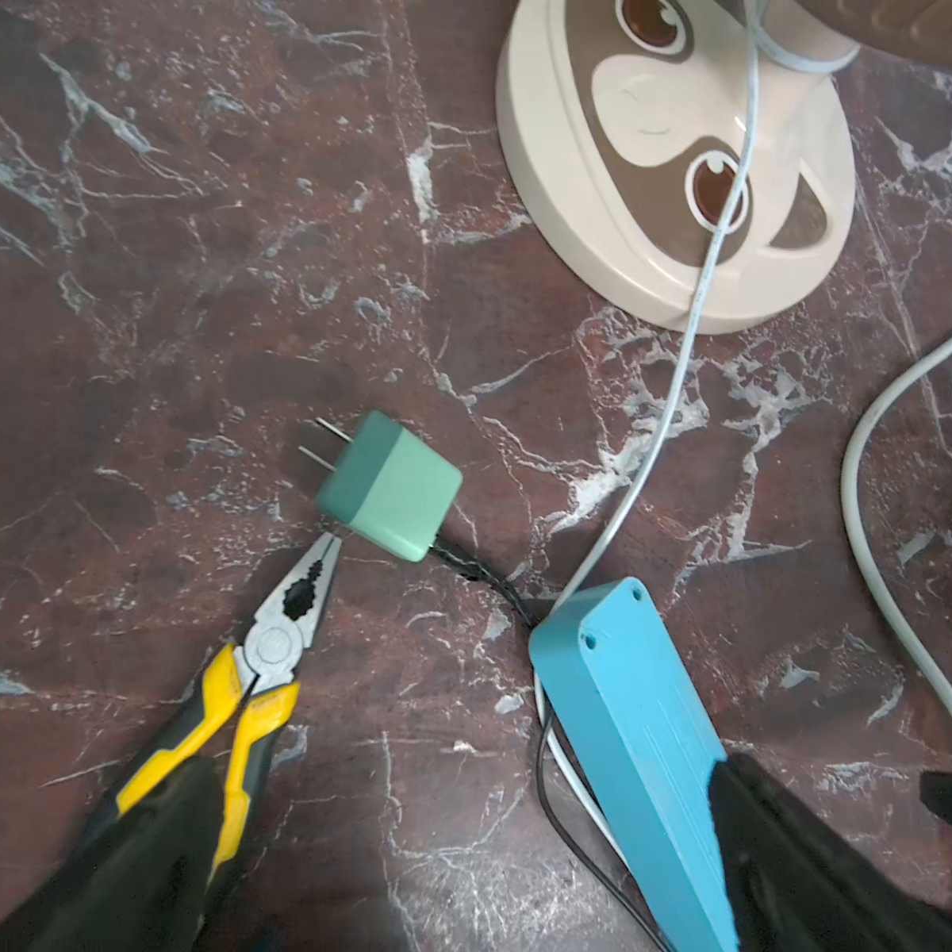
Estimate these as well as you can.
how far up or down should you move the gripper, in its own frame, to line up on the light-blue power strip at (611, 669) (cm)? Down 6.9 cm
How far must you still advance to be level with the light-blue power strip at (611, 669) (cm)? 9.1 cm
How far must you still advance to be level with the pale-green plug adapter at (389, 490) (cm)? 12.0 cm
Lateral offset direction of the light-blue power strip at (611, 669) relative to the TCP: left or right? Right
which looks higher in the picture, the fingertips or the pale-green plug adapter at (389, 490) The pale-green plug adapter at (389, 490)
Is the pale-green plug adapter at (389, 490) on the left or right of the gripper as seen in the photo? Left
